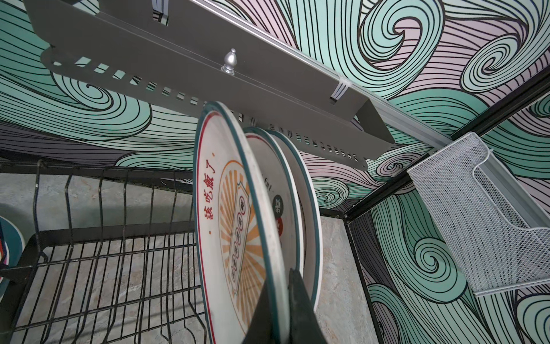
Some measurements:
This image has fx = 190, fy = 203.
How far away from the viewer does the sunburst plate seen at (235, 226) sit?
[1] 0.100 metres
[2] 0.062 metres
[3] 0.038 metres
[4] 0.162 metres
[4]

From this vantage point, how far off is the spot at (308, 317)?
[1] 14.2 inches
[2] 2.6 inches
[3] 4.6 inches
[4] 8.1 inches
[2]

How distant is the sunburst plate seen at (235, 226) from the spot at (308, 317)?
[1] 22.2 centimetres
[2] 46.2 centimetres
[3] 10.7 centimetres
[3]

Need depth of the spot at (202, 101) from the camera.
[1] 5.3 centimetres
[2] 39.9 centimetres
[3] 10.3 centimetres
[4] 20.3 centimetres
[4]

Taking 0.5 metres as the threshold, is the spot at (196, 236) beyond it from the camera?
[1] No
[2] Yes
[1]

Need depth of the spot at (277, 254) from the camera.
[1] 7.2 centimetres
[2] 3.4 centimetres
[1]

